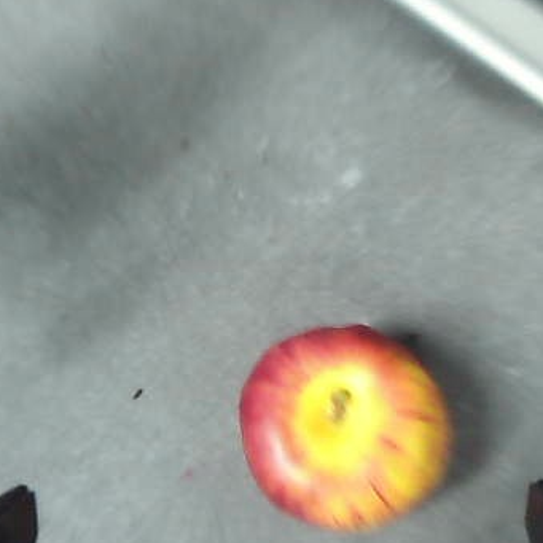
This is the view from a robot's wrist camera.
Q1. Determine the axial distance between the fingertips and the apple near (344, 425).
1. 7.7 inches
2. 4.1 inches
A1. 2

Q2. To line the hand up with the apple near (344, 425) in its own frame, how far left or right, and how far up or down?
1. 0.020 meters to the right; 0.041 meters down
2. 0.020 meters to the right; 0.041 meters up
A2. 1

